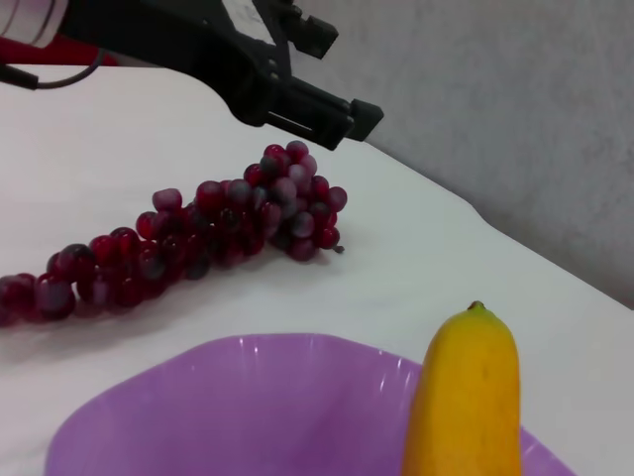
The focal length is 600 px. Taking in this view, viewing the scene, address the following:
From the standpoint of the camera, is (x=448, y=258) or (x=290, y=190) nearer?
(x=290, y=190)

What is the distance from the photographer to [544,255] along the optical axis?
58.2cm

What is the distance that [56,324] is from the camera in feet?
1.032

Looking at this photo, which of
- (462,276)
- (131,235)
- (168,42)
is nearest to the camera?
(168,42)

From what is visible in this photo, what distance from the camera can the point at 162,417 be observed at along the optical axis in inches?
9.05

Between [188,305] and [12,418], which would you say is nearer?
[12,418]

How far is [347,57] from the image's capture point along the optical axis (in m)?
0.702

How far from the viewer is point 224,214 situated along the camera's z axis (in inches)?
14.54

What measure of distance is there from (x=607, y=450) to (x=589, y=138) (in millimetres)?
305

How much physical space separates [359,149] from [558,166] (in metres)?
0.205

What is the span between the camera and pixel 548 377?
377 mm

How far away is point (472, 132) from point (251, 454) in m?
0.445

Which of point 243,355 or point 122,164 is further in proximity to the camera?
point 122,164

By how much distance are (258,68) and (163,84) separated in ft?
1.670

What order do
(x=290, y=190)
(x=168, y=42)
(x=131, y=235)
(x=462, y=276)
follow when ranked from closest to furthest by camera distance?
(x=168, y=42) < (x=131, y=235) < (x=290, y=190) < (x=462, y=276)

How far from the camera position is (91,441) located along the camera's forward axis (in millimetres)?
205

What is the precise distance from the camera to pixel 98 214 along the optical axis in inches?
16.75

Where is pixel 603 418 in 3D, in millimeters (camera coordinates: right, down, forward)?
(164, 105, 355)

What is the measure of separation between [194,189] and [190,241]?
145mm

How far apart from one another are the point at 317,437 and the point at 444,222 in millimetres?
316

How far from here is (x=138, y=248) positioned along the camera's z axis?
13.30 inches

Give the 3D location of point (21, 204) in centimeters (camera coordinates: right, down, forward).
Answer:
(-20.6, -2.3, 41.2)

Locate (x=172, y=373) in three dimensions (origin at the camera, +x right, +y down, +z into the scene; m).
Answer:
(-0.059, 0.052, 0.235)
